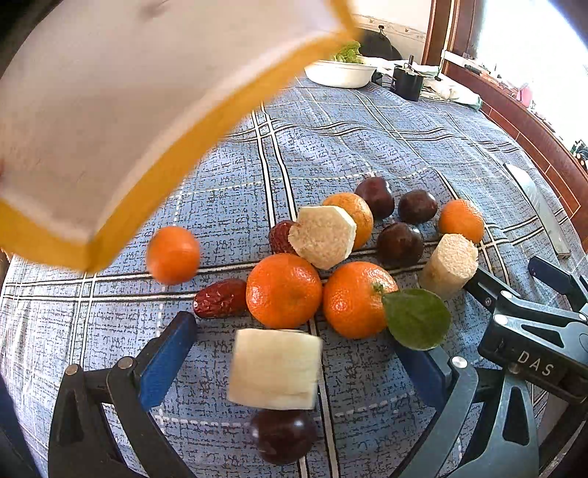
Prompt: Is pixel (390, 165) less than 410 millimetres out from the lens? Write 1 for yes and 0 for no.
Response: 1

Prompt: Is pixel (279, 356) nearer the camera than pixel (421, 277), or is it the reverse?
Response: pixel (279, 356)

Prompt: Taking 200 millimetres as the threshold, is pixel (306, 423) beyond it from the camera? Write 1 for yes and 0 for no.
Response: 0

